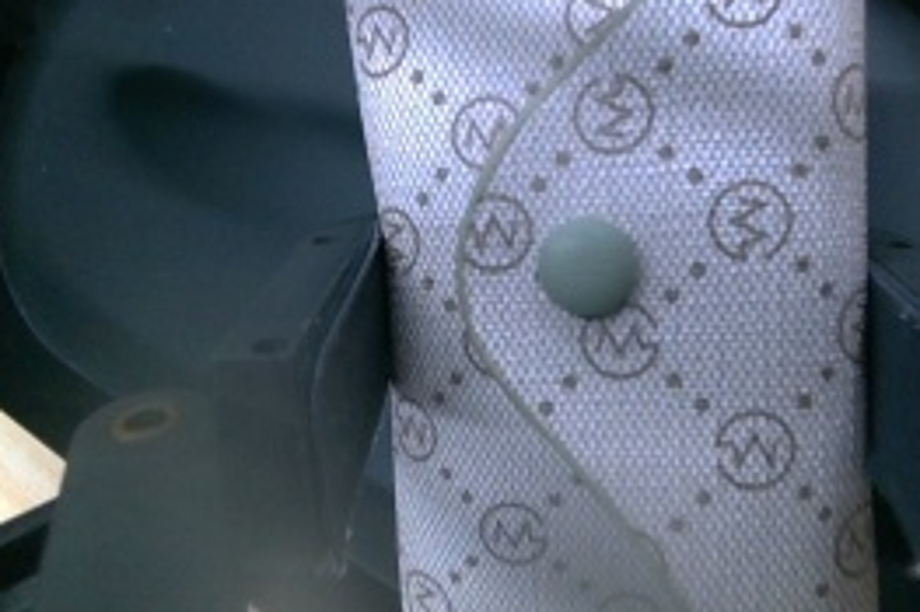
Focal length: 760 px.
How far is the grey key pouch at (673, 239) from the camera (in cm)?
8.3
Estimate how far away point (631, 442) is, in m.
0.082
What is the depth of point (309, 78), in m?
0.187
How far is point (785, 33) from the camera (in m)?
0.075
